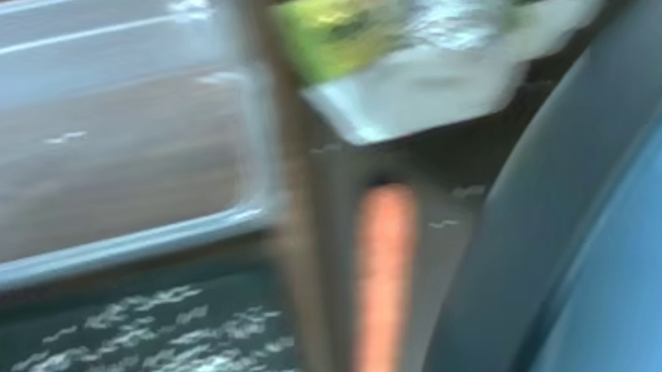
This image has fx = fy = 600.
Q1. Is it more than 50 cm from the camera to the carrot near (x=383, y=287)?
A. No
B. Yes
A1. A

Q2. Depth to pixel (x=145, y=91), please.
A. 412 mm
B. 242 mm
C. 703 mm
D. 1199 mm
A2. A

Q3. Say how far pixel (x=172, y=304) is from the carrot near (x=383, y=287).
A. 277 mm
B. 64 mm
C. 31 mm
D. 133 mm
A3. D

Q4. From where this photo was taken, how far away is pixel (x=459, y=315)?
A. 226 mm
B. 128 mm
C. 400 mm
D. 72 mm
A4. D

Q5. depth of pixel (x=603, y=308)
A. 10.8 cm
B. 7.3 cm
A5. A

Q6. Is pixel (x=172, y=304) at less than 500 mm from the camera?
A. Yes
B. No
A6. A

